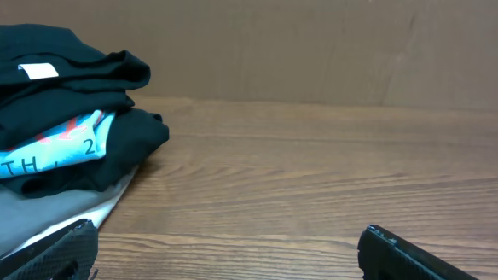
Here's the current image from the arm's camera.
### Moving forward 42 cm along where it's aimed, does the hand stay short of the black T-shirt at (x=33, y=77)? Answer in JSON.
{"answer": false}

### Which way to the black T-shirt at (x=33, y=77) from the tool tip, left or right? Answer in JSON.
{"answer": "left"}

